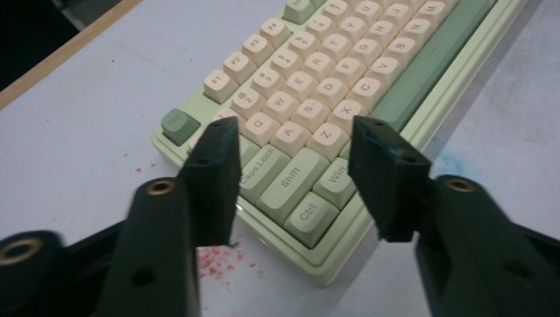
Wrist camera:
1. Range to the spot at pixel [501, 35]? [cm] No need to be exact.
About 18 cm from the camera.
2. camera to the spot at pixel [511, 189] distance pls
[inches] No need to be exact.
Maybe 6 in.
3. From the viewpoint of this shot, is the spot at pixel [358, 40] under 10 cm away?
no
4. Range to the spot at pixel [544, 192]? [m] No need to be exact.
Estimated at 0.14 m.
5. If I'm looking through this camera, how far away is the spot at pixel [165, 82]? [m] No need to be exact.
Looks like 0.27 m.
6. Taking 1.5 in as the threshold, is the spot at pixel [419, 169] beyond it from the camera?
yes
